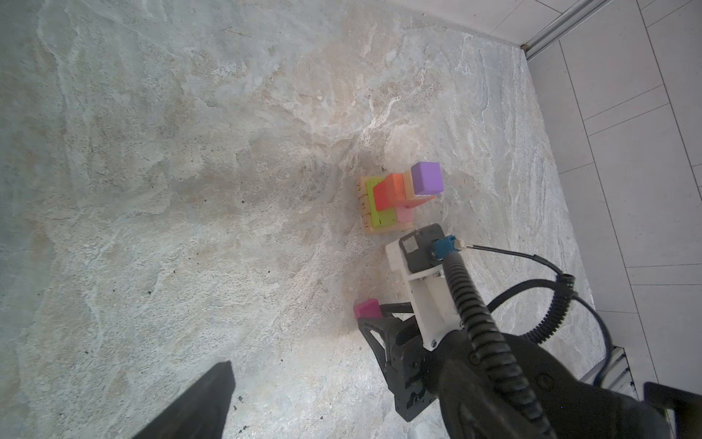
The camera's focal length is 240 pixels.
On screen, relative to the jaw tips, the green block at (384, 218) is higher.
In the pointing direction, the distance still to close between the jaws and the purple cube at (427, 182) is 19.7 centimetres.
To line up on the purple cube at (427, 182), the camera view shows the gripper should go up.
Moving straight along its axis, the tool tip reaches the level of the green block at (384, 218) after 23.6 centimetres.
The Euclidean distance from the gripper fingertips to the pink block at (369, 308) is 22.6 centimetres.
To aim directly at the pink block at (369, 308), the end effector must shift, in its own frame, down.
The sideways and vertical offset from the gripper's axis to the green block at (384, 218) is 6.3 centimetres to the right and 4.1 centimetres down.
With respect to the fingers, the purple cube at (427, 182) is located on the right.
